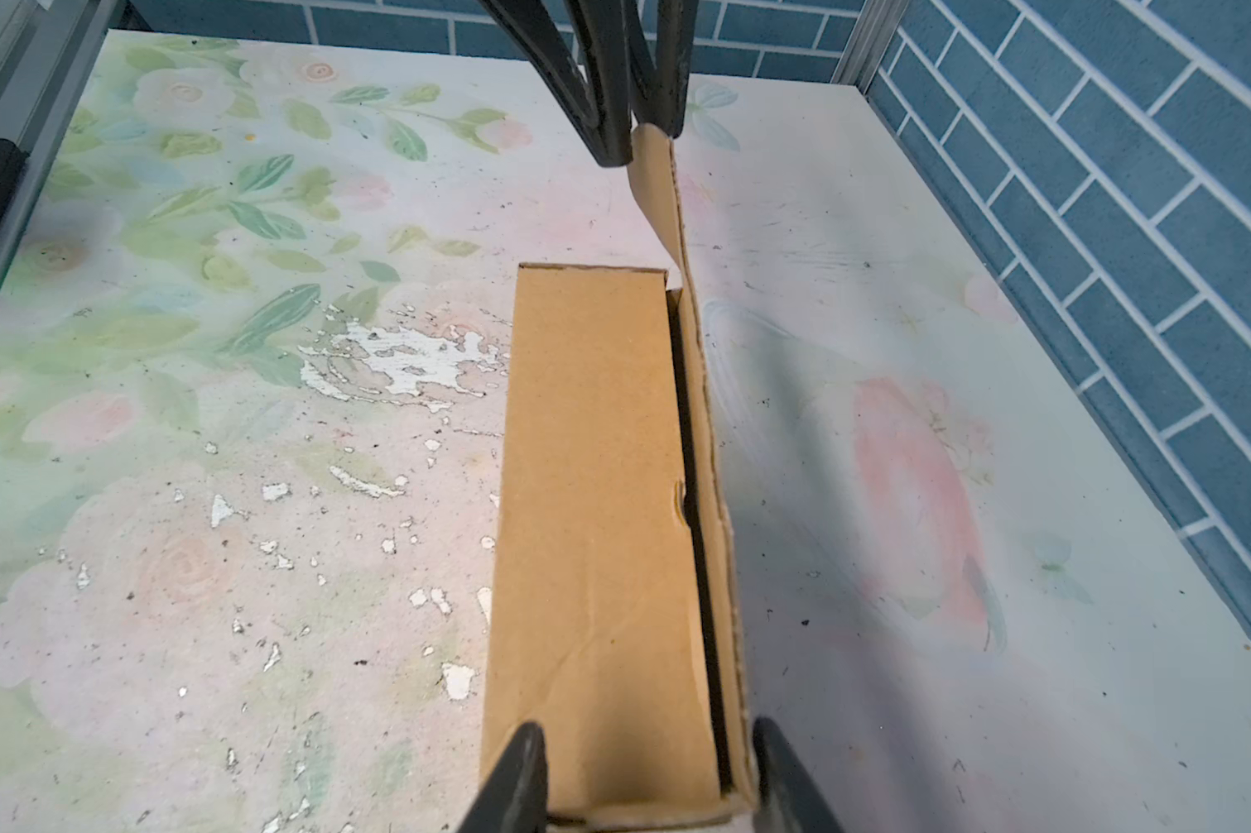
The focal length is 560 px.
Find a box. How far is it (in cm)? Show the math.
Location: (616, 625)
Endpoints: (565, 265), (625, 829)
Span in pixels = √((625 - 565)² + (829 - 265)²) = 567 px
Actual span ≈ 14.1 cm
Depth = focal length · actual span / span in pixels = 560 · 14.1 / 567 = 13.9 cm
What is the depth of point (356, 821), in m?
0.23
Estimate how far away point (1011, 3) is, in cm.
50.7
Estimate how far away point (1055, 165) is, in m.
0.48
